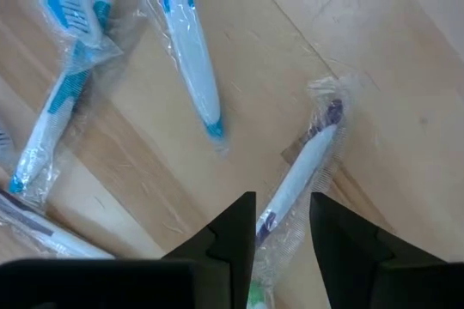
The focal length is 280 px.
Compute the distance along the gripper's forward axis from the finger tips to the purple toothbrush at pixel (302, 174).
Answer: approx. 30 millimetres
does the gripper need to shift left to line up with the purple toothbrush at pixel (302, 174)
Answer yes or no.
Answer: no
